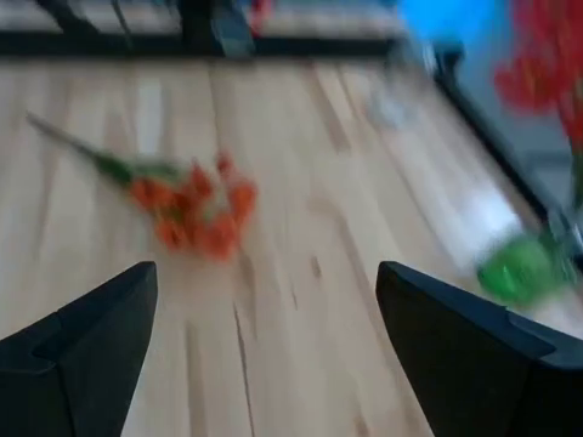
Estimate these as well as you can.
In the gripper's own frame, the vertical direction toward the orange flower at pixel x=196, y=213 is down.
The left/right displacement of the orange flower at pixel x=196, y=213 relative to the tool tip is 0.05 m left.
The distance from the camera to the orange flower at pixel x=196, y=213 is 0.37 m.
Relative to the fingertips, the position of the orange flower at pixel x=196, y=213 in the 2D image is higher.
